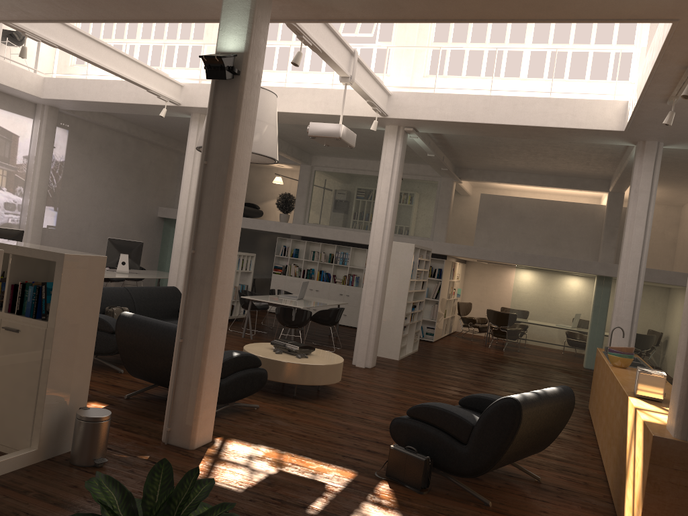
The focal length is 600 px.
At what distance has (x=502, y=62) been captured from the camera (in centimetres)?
1198

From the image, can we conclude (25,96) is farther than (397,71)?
Yes

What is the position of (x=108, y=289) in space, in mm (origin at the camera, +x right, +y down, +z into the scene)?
(-4044, 548, 10232)

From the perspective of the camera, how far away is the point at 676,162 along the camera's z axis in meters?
13.4

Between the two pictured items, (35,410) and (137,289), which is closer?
(35,410)

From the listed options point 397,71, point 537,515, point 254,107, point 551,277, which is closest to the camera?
point 537,515

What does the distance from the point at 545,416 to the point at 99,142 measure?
15.7m

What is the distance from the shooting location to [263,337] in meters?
14.3

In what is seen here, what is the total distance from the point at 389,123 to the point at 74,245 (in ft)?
34.4

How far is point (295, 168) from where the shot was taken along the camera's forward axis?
23.5 m

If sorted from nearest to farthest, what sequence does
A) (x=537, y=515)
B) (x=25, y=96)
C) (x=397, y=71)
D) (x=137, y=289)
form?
(x=537, y=515)
(x=137, y=289)
(x=397, y=71)
(x=25, y=96)

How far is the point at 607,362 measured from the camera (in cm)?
913

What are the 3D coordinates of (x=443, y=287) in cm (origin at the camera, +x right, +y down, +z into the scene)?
(298, 88, 1792)

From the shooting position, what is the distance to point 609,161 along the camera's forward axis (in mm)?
14286

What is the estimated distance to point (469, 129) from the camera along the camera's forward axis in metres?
11.6

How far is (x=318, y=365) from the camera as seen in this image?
8.90 m

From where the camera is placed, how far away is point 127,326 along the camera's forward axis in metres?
7.47

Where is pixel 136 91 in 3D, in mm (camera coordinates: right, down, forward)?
(-4710, -3794, 13539)

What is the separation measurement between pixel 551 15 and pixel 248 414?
19.4 feet

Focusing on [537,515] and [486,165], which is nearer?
[537,515]

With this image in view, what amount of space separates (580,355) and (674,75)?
10.5m

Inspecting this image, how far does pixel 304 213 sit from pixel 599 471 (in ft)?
45.2

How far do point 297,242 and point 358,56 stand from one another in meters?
10.6
